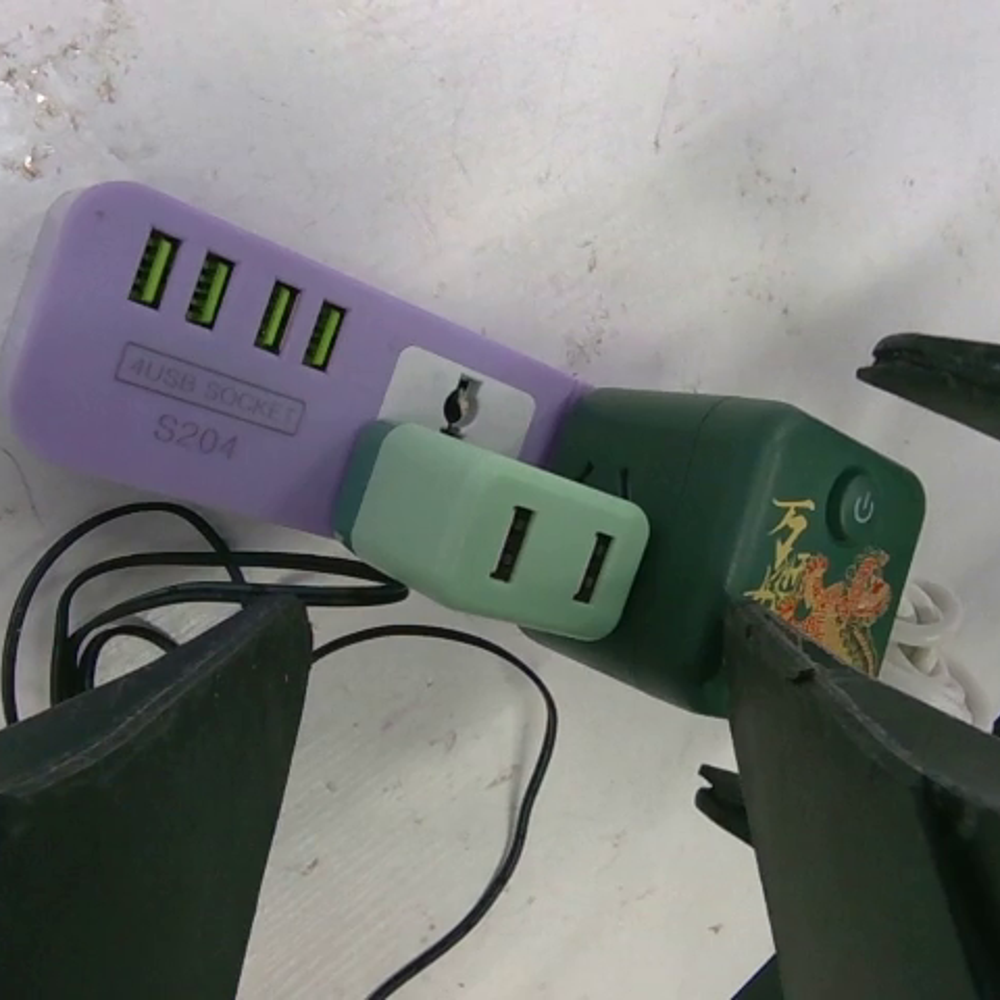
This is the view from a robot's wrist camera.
When the mint-green block plug and the purple USB block at (207,411) are slid together sideways, which edge of the purple USB block at (207,411) makes contact, left or right?
A) left
B) right
B)
In the image, which direction should the mint-green block plug be nudged to increase its distance from the purple USB block at (207,411), left or right?
A) right
B) left
A)
